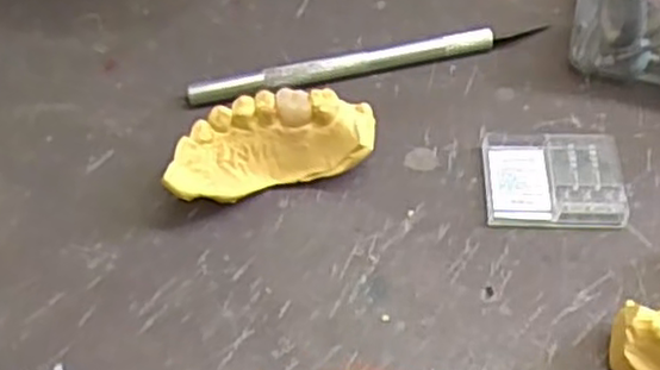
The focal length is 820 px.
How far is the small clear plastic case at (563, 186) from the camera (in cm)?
27.3
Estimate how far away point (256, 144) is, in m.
0.26
